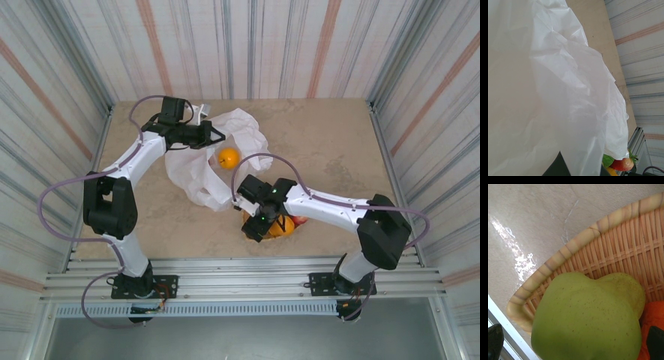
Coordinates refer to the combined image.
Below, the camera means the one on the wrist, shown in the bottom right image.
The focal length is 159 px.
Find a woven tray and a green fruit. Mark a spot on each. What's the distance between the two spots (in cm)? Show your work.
Woven tray: at (639, 241), depth ~ 12.3 cm
Green fruit: at (587, 324), depth ~ 7.2 cm
Difference in the image plane ~ 6.8 cm
Depth difference = 12.3 - 7.2 = 5.1 cm
Straight-line distance = sqrt(difference in the image plane**2 + depth difference**2) = sqrt(6.8**2 + 5.1**2) = 8.5 cm
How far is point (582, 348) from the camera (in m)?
0.070
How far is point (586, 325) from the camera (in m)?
0.072
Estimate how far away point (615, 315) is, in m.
0.075
